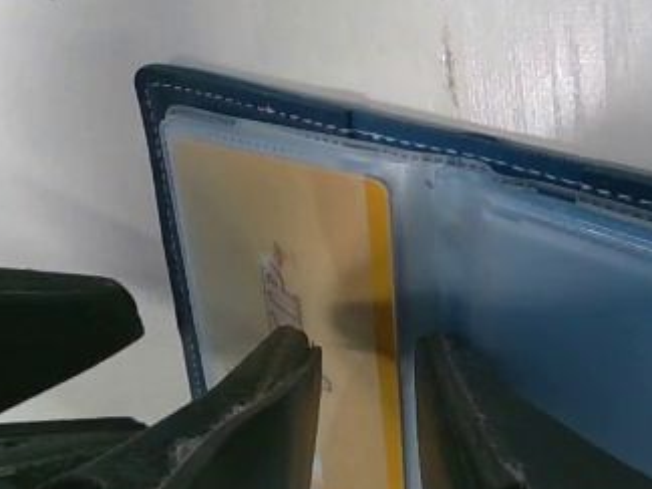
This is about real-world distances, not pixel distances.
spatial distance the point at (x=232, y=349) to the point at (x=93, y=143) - 2.5in
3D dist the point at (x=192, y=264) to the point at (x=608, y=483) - 5.0in
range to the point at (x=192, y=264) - 7.4in
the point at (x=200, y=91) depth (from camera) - 6.5in
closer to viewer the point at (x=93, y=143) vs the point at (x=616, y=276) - The point at (x=616, y=276)
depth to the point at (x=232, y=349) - 7.5in
